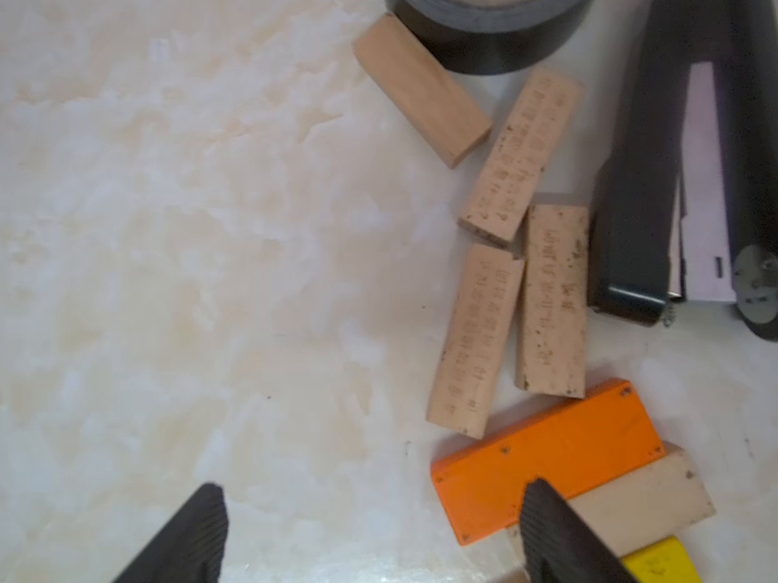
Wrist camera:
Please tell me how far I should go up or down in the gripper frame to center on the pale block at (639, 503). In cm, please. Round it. Down 6 centimeters.
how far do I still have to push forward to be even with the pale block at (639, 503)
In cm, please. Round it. 5 centimeters.
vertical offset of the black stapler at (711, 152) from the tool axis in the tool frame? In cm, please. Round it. Up 5 centimeters.
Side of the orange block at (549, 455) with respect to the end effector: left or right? Right.
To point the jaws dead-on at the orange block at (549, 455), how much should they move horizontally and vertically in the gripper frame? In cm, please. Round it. Right 7 centimeters; down 5 centimeters.
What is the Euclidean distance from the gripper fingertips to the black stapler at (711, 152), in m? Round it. 0.18 meters.
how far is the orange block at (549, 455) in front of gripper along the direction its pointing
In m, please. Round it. 0.06 meters.
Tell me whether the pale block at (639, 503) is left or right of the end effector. Right.
